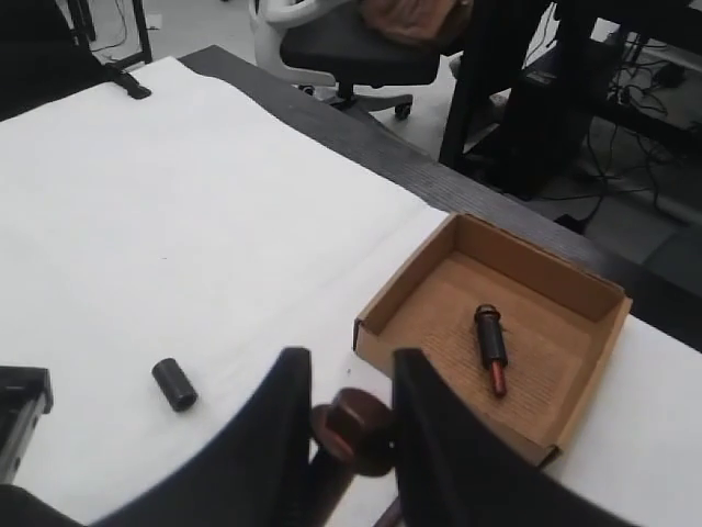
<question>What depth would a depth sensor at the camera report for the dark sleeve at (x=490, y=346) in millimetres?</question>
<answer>I'd say 404 mm.</answer>
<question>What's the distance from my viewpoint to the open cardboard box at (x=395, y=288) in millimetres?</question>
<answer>Roughly 412 mm from the viewpoint.</answer>
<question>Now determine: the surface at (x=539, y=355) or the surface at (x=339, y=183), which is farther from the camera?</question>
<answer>The surface at (x=339, y=183) is further.</answer>
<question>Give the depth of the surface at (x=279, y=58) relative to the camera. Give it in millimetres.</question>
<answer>Its depth is about 1435 mm.</answer>
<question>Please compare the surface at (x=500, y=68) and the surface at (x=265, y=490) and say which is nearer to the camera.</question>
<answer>I'd say the surface at (x=265, y=490).</answer>
